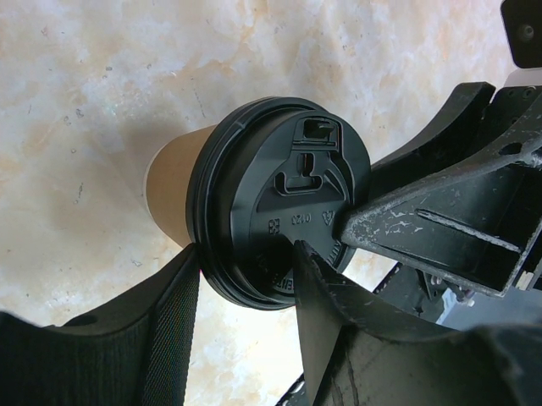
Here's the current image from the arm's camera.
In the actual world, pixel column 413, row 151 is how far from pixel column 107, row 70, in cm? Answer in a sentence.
The real-world distance between pixel column 413, row 151 and pixel column 107, row 70 is approximately 16.9 centimetres.
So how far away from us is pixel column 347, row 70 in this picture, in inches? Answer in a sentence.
Pixel column 347, row 70 sits 11.9 inches from the camera.
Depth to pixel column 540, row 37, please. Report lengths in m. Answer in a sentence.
Relative to the camera, pixel column 540, row 37 sits at a depth of 0.202 metres.
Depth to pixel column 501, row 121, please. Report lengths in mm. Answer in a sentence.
Pixel column 501, row 121 lies at roughly 202 millimetres from the camera.
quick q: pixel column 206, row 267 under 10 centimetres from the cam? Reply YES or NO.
NO
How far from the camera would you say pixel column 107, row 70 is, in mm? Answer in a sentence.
Measured from the camera, pixel column 107, row 70 is 184 millimetres away.
